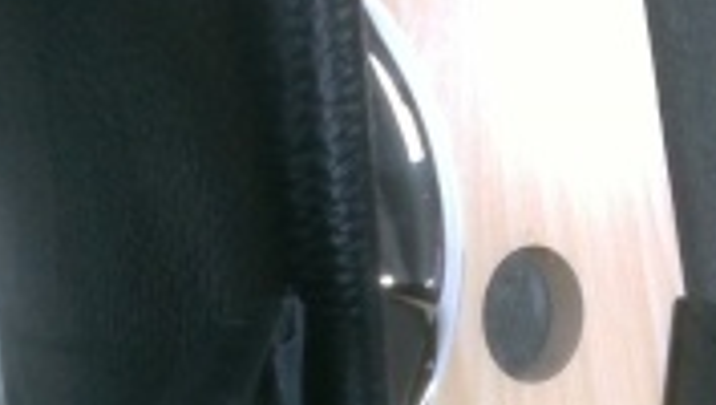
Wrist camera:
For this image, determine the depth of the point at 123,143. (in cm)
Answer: 13.2
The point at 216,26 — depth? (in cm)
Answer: 11.0
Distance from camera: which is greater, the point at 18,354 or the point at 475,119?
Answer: point at 475,119
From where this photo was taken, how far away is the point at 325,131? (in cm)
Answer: 10.7
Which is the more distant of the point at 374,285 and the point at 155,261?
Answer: point at 155,261
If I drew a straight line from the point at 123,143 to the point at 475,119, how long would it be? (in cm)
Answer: 19.0
